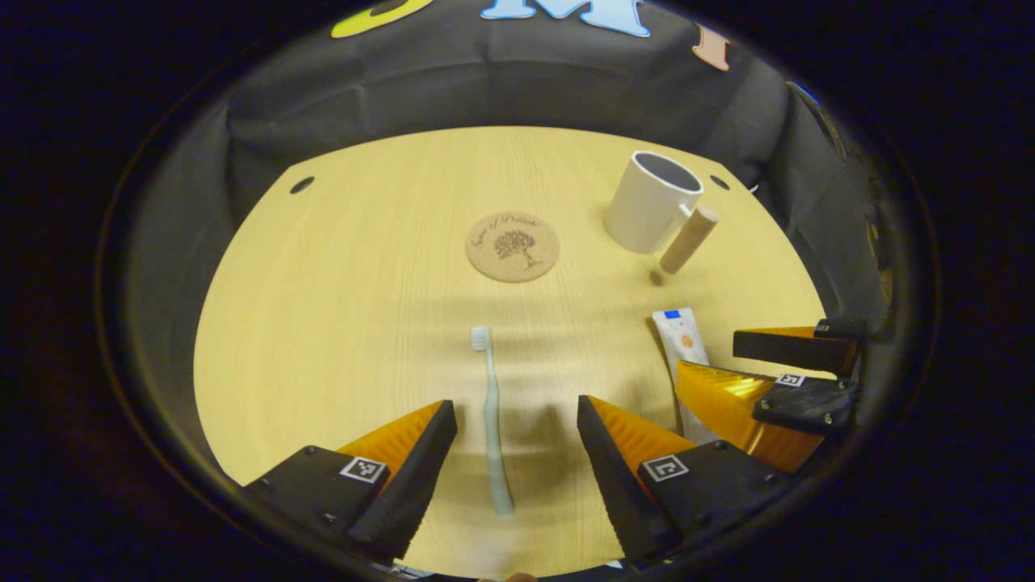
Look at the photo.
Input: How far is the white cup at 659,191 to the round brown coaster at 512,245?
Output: 161 mm
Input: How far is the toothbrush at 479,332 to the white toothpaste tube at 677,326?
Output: 181 mm
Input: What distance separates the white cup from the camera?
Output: 198 mm
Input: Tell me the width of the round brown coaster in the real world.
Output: 95 mm
